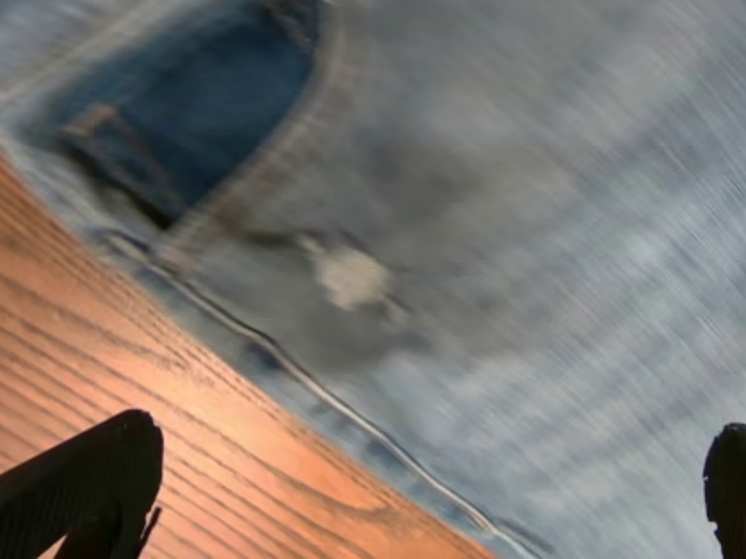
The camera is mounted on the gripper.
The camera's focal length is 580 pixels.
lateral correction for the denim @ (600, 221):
Right.
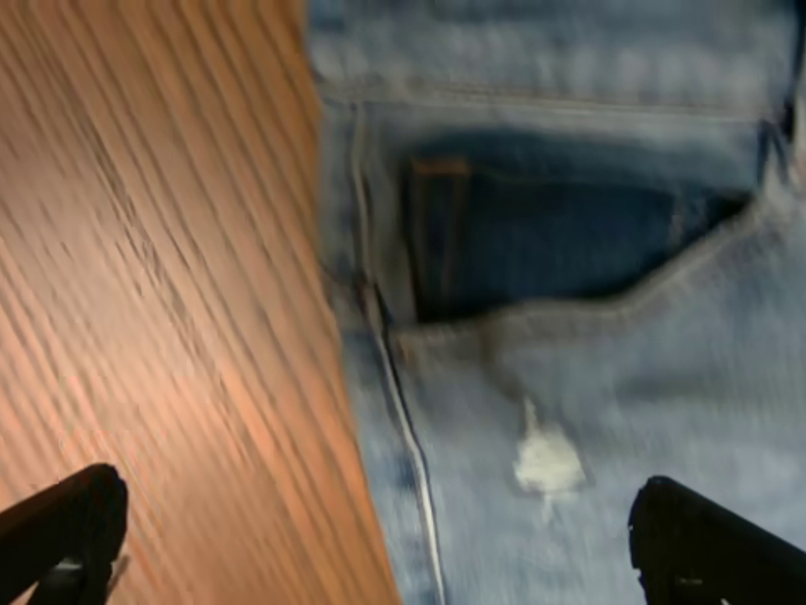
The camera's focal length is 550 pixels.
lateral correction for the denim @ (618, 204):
Right.
